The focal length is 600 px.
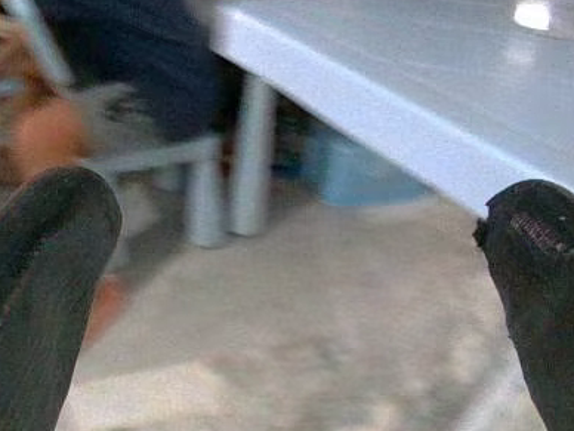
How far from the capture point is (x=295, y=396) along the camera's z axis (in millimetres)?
1038

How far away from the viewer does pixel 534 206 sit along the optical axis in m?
0.092

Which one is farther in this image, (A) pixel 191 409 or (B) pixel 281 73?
(A) pixel 191 409

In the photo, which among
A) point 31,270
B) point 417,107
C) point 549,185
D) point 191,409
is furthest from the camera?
point 191,409

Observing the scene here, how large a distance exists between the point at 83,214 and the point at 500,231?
6.4 centimetres

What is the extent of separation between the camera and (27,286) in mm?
67

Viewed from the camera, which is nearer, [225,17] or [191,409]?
[225,17]

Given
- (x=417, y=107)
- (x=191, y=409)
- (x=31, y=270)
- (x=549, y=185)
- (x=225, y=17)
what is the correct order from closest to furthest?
(x=31, y=270)
(x=549, y=185)
(x=417, y=107)
(x=225, y=17)
(x=191, y=409)

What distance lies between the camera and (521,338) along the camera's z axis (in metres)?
0.095

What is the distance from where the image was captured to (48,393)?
0.076 m

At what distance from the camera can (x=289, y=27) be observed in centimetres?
44.9

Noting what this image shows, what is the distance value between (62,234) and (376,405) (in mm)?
1022

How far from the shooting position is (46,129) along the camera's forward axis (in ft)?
3.081

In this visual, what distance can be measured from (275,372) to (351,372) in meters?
0.133

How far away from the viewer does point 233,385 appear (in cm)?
104.2

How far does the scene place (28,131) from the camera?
0.931 metres

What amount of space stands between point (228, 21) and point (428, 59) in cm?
18.0

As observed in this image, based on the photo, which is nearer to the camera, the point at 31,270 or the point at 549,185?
the point at 31,270

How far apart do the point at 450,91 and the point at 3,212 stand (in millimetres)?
309

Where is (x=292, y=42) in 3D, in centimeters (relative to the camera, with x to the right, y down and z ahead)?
(0.3, -12.5, 42.7)

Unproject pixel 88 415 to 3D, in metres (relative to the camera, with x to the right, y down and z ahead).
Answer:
(-0.318, 0.318, 0.964)

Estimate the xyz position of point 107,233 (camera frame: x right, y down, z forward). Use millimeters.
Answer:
(-30, 3, 99)

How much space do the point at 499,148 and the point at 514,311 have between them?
0.207 metres
